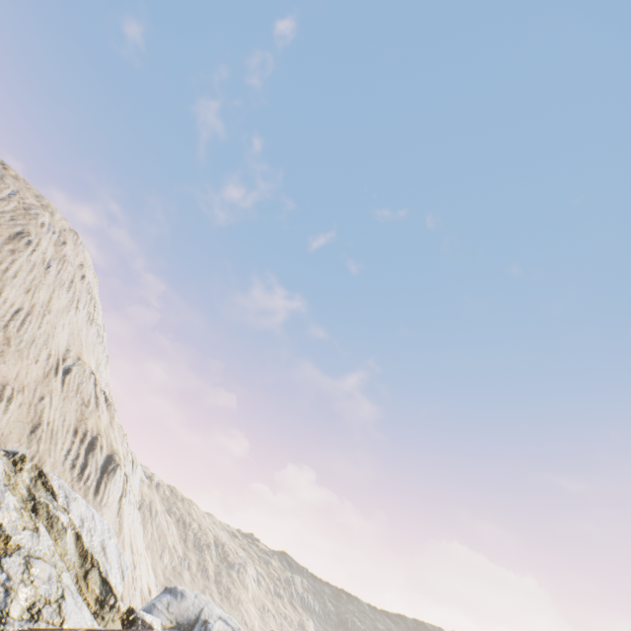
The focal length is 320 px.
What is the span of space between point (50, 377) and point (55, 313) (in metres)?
13.8

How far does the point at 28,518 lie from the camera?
13.4 m

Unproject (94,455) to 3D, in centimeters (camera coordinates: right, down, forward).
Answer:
(-2745, 1742, 3912)

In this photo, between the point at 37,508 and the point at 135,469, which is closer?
the point at 37,508

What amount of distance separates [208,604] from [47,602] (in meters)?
15.4

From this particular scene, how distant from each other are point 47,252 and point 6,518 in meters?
55.6

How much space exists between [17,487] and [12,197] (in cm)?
5900

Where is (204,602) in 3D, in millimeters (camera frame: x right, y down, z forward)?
(-8053, 20866, 22906)

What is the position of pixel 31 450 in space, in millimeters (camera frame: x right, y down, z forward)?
(-28540, 13503, 31656)

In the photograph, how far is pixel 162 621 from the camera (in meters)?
19.3

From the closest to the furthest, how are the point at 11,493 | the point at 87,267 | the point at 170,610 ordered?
the point at 11,493, the point at 170,610, the point at 87,267

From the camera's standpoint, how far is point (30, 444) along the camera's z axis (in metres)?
32.0

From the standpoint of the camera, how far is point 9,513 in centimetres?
1266

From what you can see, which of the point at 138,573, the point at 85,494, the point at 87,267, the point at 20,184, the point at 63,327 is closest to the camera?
the point at 85,494

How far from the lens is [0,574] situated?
10914 mm

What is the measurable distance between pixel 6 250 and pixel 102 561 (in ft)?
154

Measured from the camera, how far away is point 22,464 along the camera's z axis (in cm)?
1505

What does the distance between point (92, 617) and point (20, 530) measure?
4797 millimetres

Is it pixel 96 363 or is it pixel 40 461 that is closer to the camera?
pixel 40 461

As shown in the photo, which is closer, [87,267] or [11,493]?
[11,493]

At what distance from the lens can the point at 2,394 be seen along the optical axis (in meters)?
31.8

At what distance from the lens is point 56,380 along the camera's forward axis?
42031 mm

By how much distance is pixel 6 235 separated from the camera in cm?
4512
